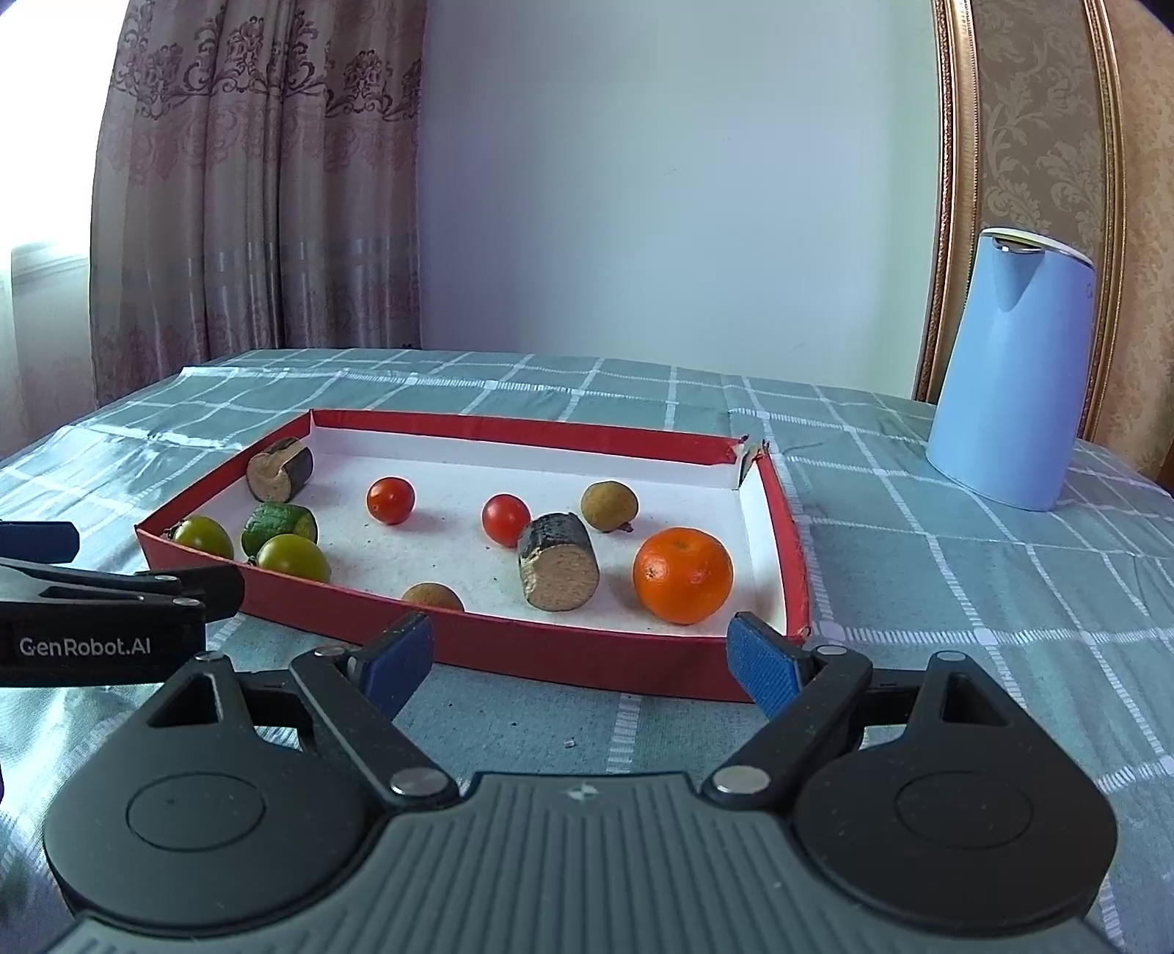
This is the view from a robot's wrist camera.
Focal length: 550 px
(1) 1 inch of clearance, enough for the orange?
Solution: no
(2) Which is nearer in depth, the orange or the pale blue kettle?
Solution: the orange
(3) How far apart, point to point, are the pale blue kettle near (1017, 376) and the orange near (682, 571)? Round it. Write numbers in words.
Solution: fourteen inches
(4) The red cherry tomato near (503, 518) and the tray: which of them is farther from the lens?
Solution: the tray
